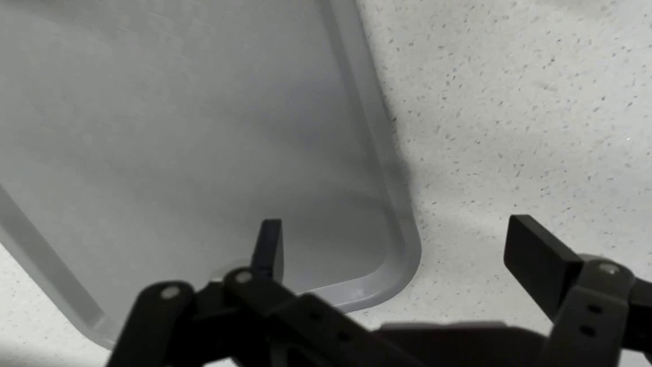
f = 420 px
deeper object, the spot at pixel [85, 360] vs the spot at pixel [2, 194] = the spot at pixel [85, 360]
range to the spot at pixel [541, 158] = 29.5 centimeters
range to the spot at pixel [94, 346] = 39.5 centimeters
